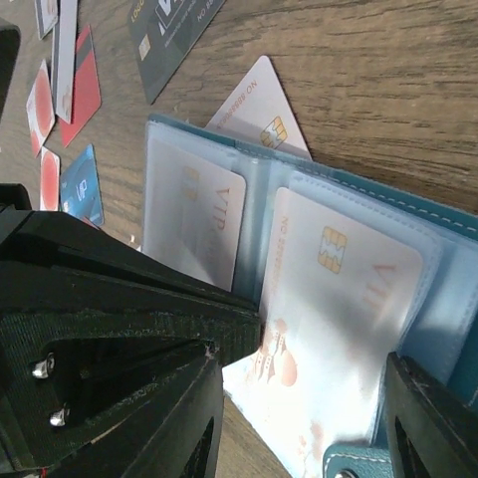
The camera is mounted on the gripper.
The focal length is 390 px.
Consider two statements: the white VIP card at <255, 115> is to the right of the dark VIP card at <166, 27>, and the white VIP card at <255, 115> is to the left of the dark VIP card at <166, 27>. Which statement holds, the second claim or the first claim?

the first claim

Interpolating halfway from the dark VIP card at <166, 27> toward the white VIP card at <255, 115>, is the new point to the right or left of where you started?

right

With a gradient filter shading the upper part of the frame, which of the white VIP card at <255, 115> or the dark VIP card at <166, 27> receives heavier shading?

the dark VIP card

